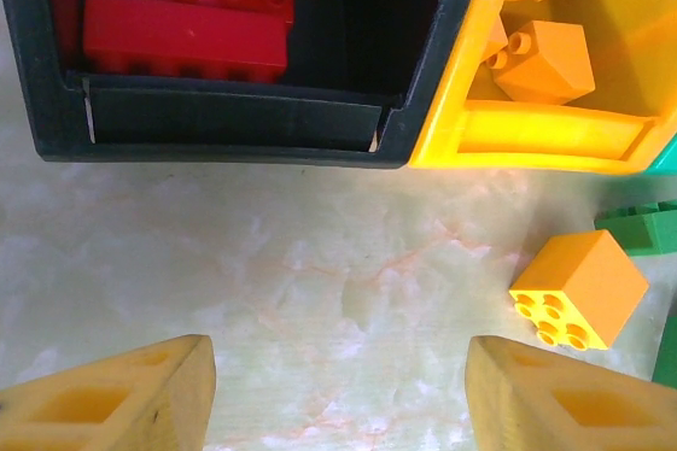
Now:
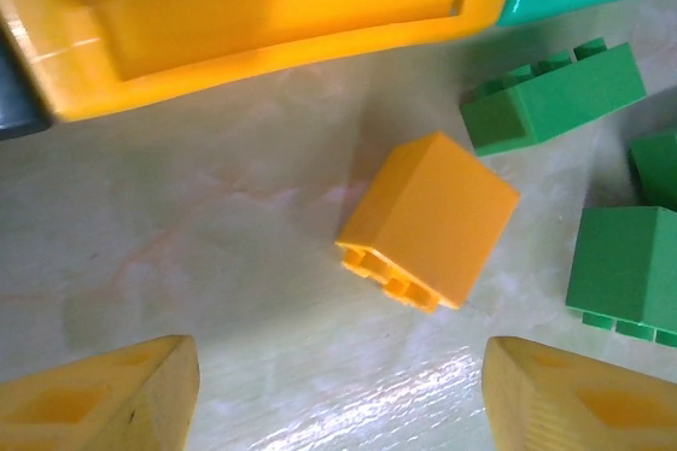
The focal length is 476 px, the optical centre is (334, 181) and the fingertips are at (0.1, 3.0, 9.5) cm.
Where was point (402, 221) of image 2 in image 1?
[581, 280]
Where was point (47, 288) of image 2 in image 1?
[338, 269]
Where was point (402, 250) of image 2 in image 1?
[579, 298]
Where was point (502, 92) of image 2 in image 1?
[637, 216]
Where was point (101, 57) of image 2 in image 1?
[459, 137]
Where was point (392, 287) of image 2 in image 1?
[550, 330]
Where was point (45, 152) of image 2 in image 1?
[355, 181]
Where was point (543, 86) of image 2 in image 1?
[669, 218]
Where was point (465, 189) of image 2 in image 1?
[617, 271]
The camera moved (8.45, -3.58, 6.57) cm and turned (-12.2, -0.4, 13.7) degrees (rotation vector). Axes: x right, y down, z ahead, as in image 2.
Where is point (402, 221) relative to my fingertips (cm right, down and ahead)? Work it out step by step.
Same point in image 1: (581, 280)
Lens distortion: small
Corrected for the turn = (581, 280) rotated by (12.2, 0.4, -13.7) degrees = (588, 117)
Disparity in x = 588 − 402 = 186 px
Pixels from centre = 588 − 334 = 254 px
Depth = (focal length × move right − pixels from centre × move ahead) ÷ disparity = (476 × 8.45 − 254 × 6.57) ÷ 186 = (4022.2 − 1668.78) ÷ 186 = 2353.42 ÷ 186 = 12.7 cm
Right of the camera = (x − centre x) × depth ÷ focal length = (402 − 334) × 12.7 ÷ 476 = 1.8 cm
Down from the camera = (y − centre y) × depth ÷ focal length = (221 − 181) × 12.7 ÷ 476 = 1.1 cm
From the fingertips = (right, down, depth) − fingertips = (1.8, 1.1, 12.7) − (0.1, 3.0, 9.5) = (1.7, -1.9, 3.2) cm
Would the fingertips close on that exact spot? no
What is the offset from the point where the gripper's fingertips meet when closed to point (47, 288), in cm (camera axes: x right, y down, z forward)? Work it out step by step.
Same point in image 1: (338, 269)
Lens distortion: small
Corrected for the turn = (338, 269) rotated by (12.2, 0.4, -13.7) degrees = (350, 164)
Disparity in x = 350 − 47 = 303 px
Pixels from centre = 350 − 334 = 16 px
Depth = (focal length × move right − pixels from centre × move ahead) ÷ disparity = (476 × 8.45 − 16 × 6.57) ÷ 303 = (4022.2 − 105.12) ÷ 303 = 3917.08 ÷ 303 = 12.9 cm
Right of the camera = (x − centre x) × depth ÷ focal length = (47 − 334) × 12.9 ÷ 476 = -7.8 cm
Down from the camera = (y − centre y) × depth ÷ focal length = (288 − 181) × 12.9 ÷ 476 = 2.9 cm
From the fingertips = (right, down, depth) − fingertips = (-7.8, 2.9, 12.9) − (0.1, 3.0, 9.5) = (-7.9, -0.1, 3.4) cm
Would the fingertips close on that exact spot? no
